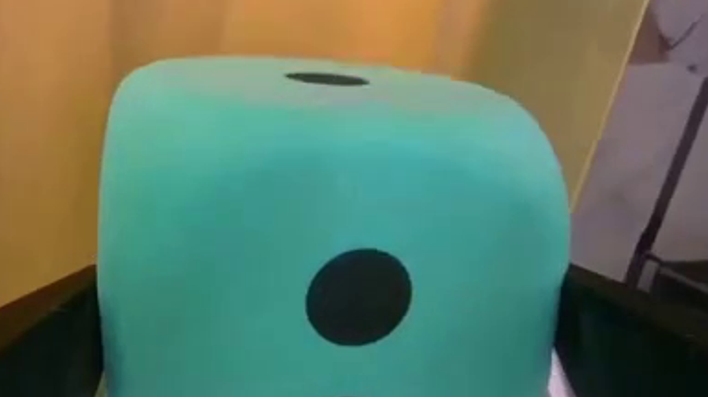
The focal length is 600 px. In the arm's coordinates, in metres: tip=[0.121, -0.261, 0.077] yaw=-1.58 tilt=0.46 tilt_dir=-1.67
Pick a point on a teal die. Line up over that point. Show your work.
Teal die: at (320, 278)
Going straight down, the gripper lands at: (334, 285)
Offset right in the image ≈ -0.011 m
Offset up in the image ≈ 0.013 m
Image right, in the arm's axes = (cos(yaw), sin(yaw)) = (cos(-1.58), sin(-1.58)) = (-0.009, -1.000)
Image up, in the arm's axes = (-sin(yaw), cos(yaw)) = (1.000, -0.009)
Move = offset right × image right + offset up × image up = -0.011 × (-0.009, -1.000) + 0.013 × (1.000, -0.009) = (0.013, 0.011) m
Target = tip + move = (0.121, -0.261) + (0.013, 0.011) = (0.134, -0.250) m
Distance to move = √(0.013² + 0.011²) = 0.017 m
Lined up before the move (within 0.02 m)? 0.017 < 0.02, so yes
